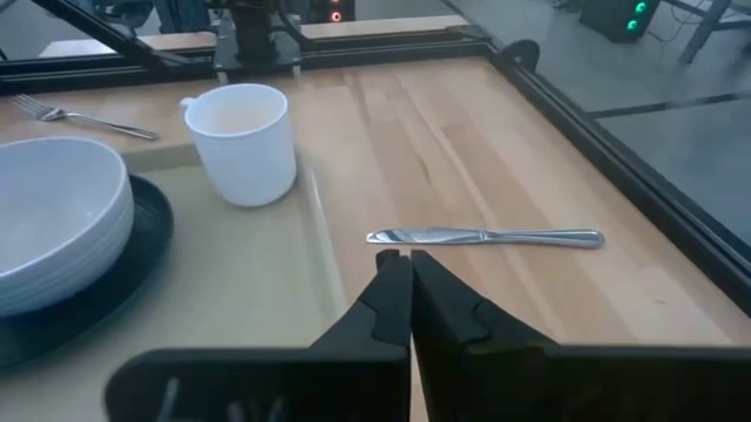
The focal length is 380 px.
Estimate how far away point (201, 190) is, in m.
0.385
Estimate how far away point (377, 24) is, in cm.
71.0
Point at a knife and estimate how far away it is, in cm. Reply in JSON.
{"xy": [487, 238], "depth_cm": 35.0}
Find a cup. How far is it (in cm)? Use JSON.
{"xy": [241, 140], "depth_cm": 30.3}
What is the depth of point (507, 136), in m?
0.470
